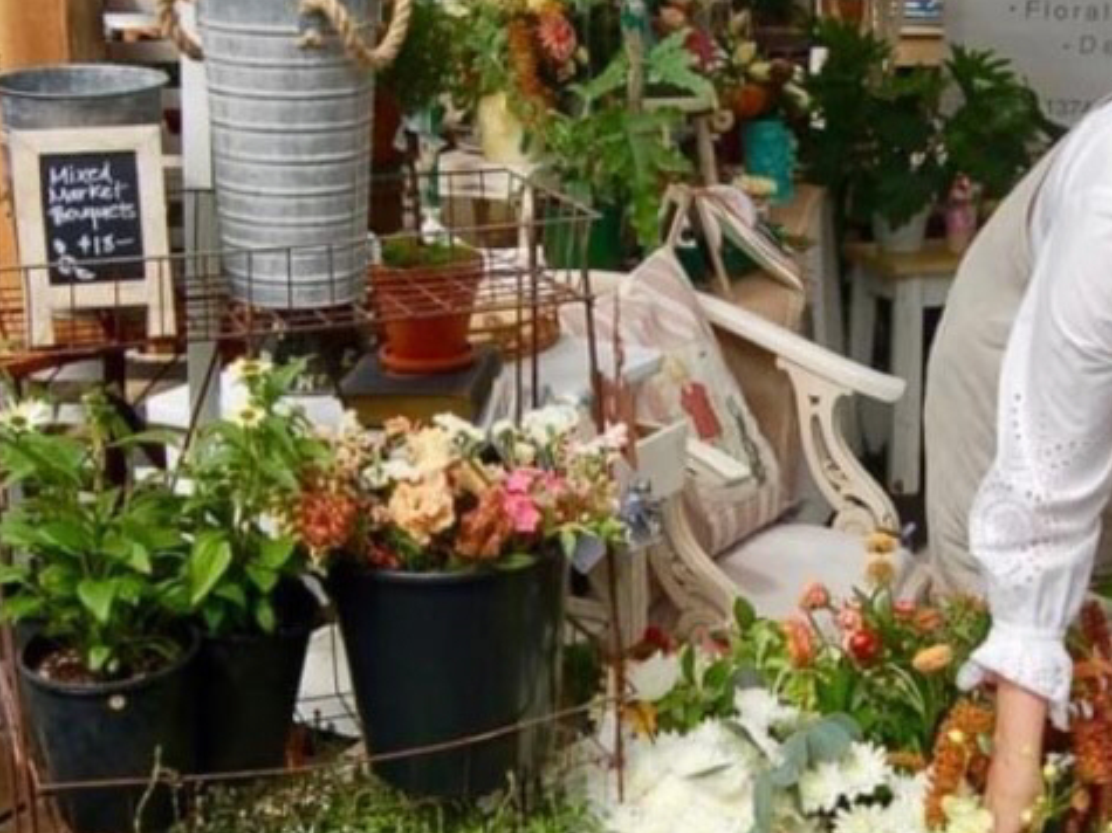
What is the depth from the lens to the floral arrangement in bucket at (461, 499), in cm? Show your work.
Edges: (294, 507), (628, 478)
Physical size across the view ≈ 33.3 cm
Size in the image = √((628 − 294)² + (507 − 478)²) = 335 px
Focal length ≈ 2020 px
Distance from the camera = focal length × physical size ÷ size in the image = 2020 × 33.3 ÷ 335 = 200.8 cm
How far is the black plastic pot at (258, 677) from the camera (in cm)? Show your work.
Edges: (288, 578), (239, 776)
Physical size across the view ≈ 20.7 cm
Size in the image = √((288 − 239)² + (776 − 578)²) = 204 px
Distance from the camera = focal length × physical size ÷ size in the image = 2020 × 20.7 ÷ 204 = 205.0 cm
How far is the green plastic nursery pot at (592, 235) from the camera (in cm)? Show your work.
Edges: (538, 235), (632, 235)
Physical size across the view ≈ 16.8 cm
Size in the image = 632 − 538 = 94 px
Distance from the camera = focal length × physical size ÷ size in the image = 2020 × 16.8 ÷ 94 = 361.0 cm
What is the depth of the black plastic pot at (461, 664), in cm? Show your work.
Edges: (446, 572), (447, 806)
Physical size across the view ≈ 23.5 cm
Size in the image = √((447 − 446)² + (806 − 572)²) = 234 px
Distance from the camera = focal length × physical size ÷ size in the image = 2020 × 23.5 ÷ 234 = 202.9 cm
